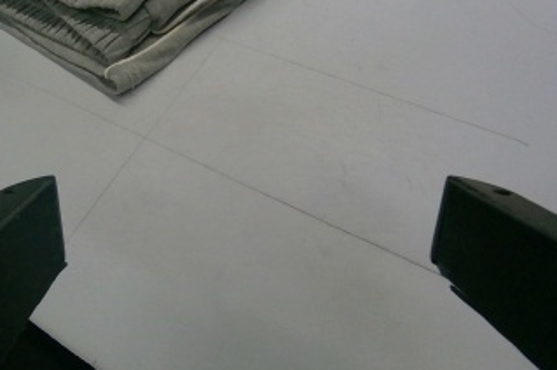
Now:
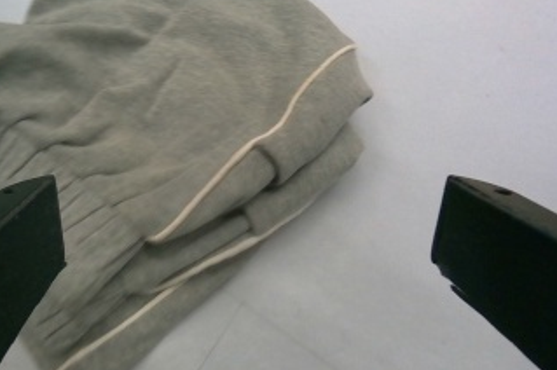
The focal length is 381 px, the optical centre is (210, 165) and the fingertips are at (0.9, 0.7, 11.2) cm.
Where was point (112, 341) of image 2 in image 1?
[143, 55]
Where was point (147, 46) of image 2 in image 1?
out of view
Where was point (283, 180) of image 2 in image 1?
out of view
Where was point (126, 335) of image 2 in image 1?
[152, 51]
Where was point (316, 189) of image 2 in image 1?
out of view
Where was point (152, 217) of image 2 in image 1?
out of view
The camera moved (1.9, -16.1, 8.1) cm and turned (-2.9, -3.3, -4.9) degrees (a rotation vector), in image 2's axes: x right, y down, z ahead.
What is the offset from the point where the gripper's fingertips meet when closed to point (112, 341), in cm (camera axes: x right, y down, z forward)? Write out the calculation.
In image 1: (143, 55)
Lens distortion: small
With the camera's turn undone = (143, 55) rotated by (2.9, 3.3, 4.9) degrees = (175, 30)
Parallax in y = 30 - 341 = -311 px
Pixels from centre = 30 - 165 = -135 px
Depth = (focal length × move down - pixels from centre × move ahead) / parallax = (381 × (-16.1) - (-135) × 8.1) / (-311) = (-6134.1 - (-1093.5)) / (-311) = -5040.6 / (-311) = 16.2 cm
Right of the camera = (x - centre x) × depth / focal length = (112 - 210) × 16.2 / 381 = -4.2 cm
Down from the camera = (y - centre y) × depth / focal length = (341 - 165) × 16.2 / 381 = 7.5 cm
Offset = (right, down, depth) - fingertips = (-4.2, 7.5, 16.2) - (0.9, 0.7, 11.2) = (-5.1, 6.8, 5.0) cm
Between the fingers? no
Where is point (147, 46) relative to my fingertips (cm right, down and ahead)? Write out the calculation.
In image 1: out of view, so can't triangulate
Depth by eye ≈ 21.7 cm
Right of the camera = (x - centre x) × depth / focal length = (147 - 210) × 21.7 / 381 = -3.6 cm
Down from the camera = (y - centre y) × depth / focal length = (46 - 165) × 21.7 / 381 = -6.8 cm
Offset = (right, down, depth) - fingertips = (-3.6, -6.8, 21.7) - (0.9, 0.7, 11.2) = (-4.5, -7.5, 10.5) cm
Between the fingers? no
